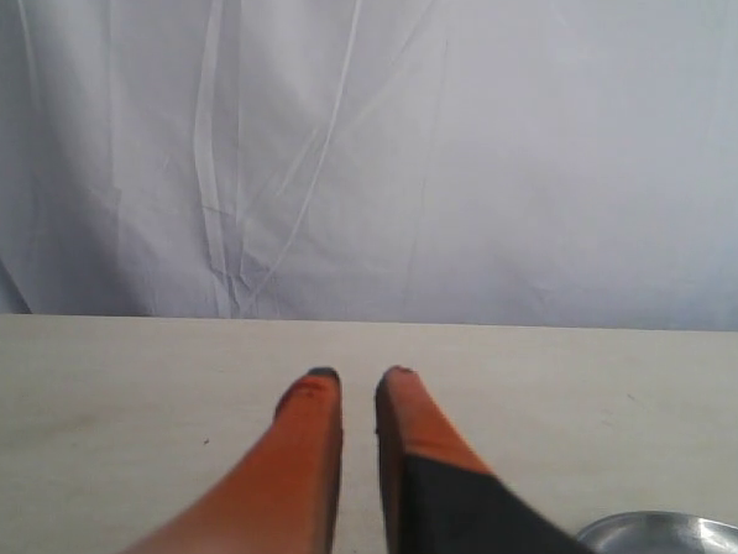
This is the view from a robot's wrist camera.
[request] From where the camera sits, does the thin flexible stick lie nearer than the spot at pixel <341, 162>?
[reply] I don't see the thin flexible stick anywhere in the frame.
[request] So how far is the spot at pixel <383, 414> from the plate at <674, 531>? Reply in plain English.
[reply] Between the spot at pixel <383, 414> and the plate at <674, 531>, the distance is 0.329 m.
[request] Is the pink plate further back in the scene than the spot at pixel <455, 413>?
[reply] I can't answer that: there isn't a pink plate in the photo.
